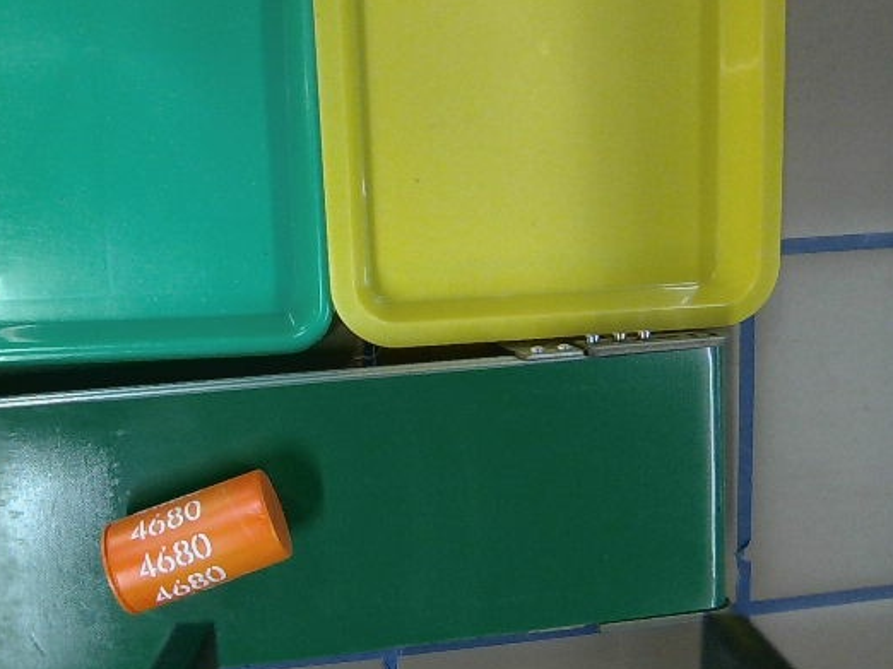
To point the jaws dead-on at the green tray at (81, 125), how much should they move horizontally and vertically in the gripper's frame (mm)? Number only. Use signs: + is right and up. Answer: -185, 149
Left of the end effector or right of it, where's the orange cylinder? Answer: left
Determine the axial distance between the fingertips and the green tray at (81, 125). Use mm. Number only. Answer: 293
